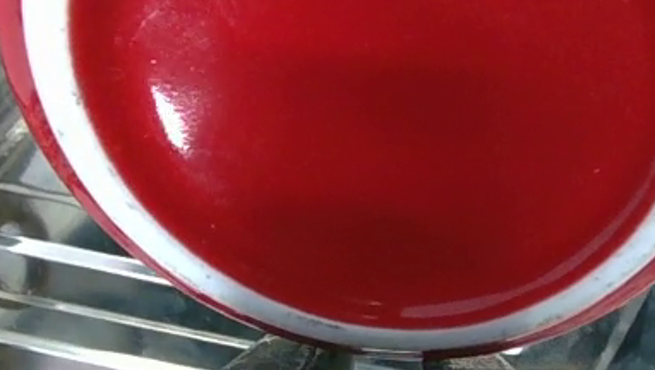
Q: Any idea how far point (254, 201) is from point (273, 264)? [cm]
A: The 3D distance between point (254, 201) and point (273, 264) comes to 0.9 cm.
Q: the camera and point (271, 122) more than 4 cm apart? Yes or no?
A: Yes.
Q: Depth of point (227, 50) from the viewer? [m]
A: The z-distance from the camera to point (227, 50) is 0.085 m.
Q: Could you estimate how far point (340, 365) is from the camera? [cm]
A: The camera is separated from point (340, 365) by 10.8 cm.
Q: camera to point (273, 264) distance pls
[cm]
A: The range from the camera to point (273, 264) is 9.5 cm.
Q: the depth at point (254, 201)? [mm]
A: In this image, the depth of point (254, 201) is roughly 93 mm.
